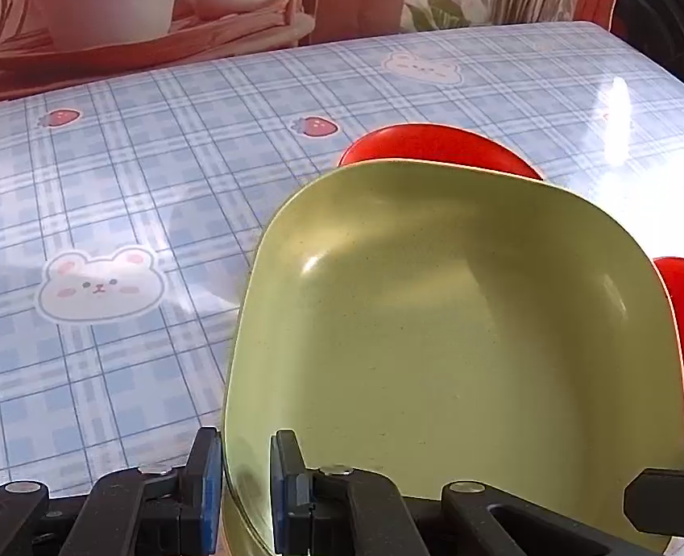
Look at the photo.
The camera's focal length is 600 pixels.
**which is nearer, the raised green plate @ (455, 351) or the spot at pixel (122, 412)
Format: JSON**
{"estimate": "raised green plate @ (455, 351)"}

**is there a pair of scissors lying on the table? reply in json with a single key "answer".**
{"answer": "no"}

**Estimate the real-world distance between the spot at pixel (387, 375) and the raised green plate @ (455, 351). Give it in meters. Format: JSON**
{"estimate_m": 0.026}

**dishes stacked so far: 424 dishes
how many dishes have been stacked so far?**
424 dishes

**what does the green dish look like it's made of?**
plastic, by the look of it

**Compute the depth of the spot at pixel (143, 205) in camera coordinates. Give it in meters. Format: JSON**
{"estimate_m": 0.323}

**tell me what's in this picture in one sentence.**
a dark gripper is at the edge of a green square dish with rounded corners, with red items partly hidden behind it, on a blue plaid tablecloth with cartoon bears and strawberries.

